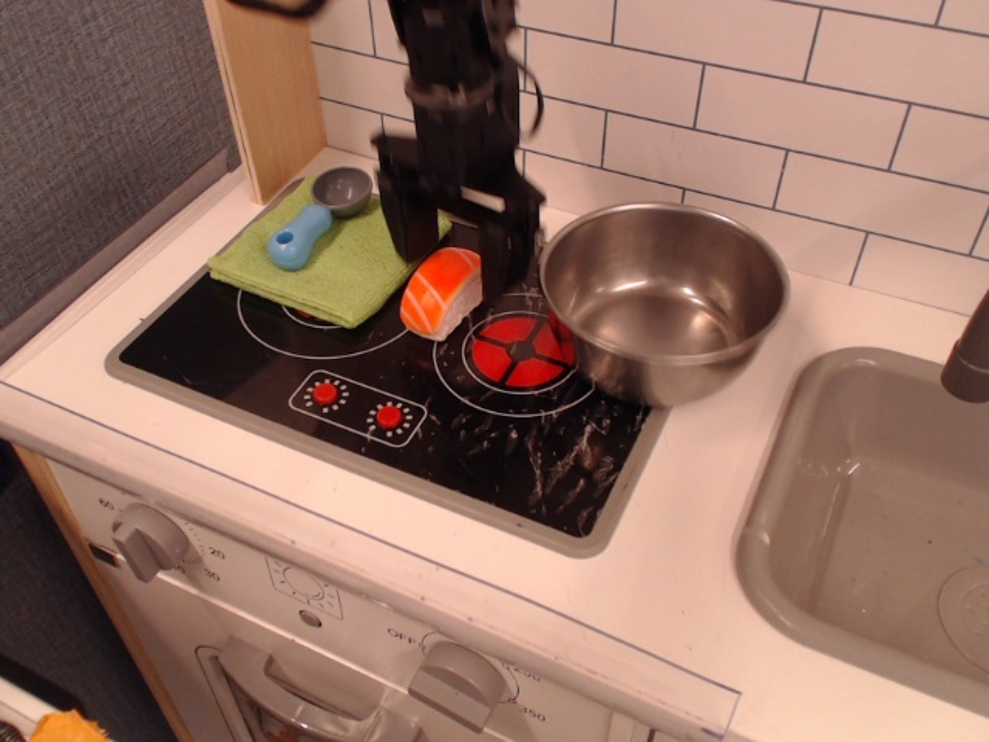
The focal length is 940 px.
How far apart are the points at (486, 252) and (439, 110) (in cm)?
7.1
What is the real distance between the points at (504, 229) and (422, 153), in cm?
5.3
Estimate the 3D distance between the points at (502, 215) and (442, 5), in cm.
9.7
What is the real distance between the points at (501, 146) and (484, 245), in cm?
4.8
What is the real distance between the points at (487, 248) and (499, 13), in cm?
10.6
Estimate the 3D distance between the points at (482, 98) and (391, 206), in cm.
8.7
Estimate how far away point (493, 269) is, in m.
0.46
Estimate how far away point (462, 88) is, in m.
0.41
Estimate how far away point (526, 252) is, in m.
0.47
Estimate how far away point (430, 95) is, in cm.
40.8
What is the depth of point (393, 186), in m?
0.47
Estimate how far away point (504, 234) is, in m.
0.44
